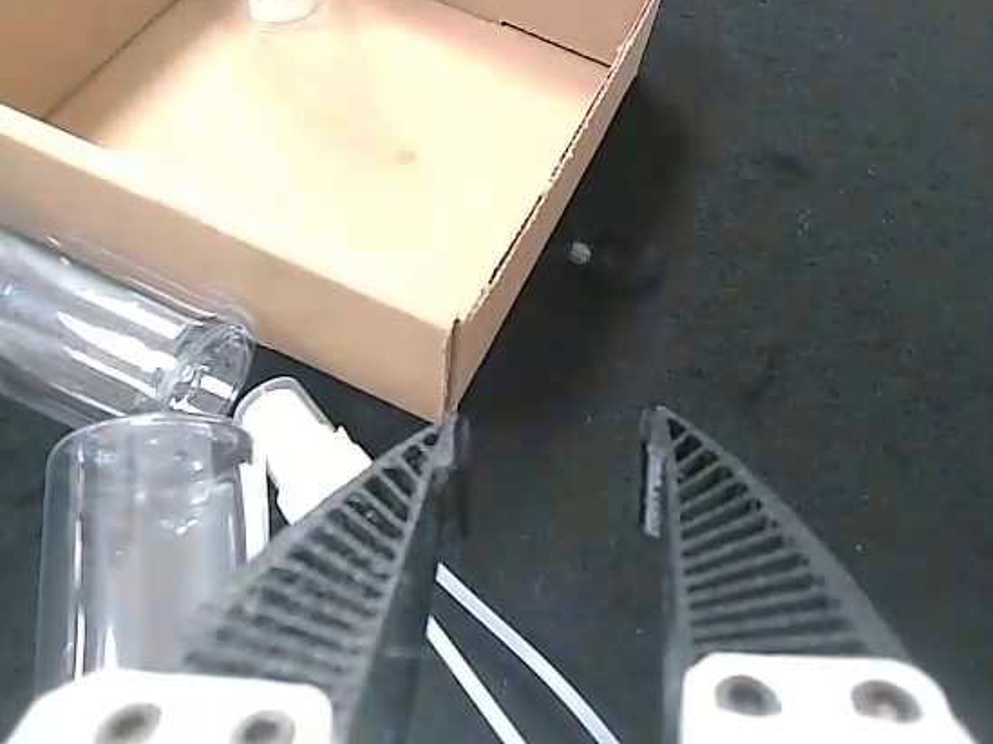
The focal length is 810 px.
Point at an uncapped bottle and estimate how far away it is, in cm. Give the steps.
Pixel: (78, 339)
Endpoints: (58, 420), (114, 280)
Size in pixels = √((114 − 58)² + (420 − 280)²) = 151 px
Real size ≈ 3.9 cm
Distance from the camera = focal length × real size ÷ size in pixels = 810 × 3.9 ÷ 151 = 20.9 cm
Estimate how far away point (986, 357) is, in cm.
27.0
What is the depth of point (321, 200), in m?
0.27
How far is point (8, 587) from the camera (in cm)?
19.7
